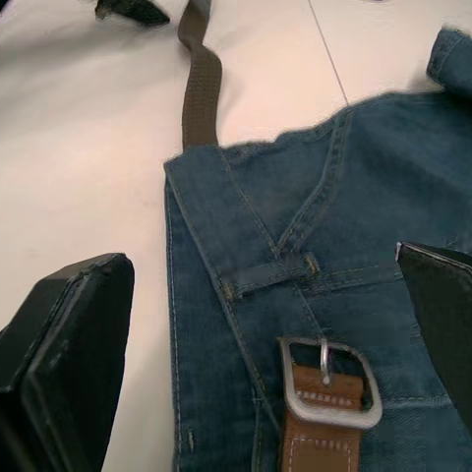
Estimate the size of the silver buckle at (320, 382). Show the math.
Real size ≈ 3.9 cm
Opposite edges: (284, 380), (376, 387)
Apparent size = sqrt((376 - 284)^2 + (387 - 380)^2) = 92 px
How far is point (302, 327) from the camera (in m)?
0.191
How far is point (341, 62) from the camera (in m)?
0.358
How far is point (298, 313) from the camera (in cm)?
19.7
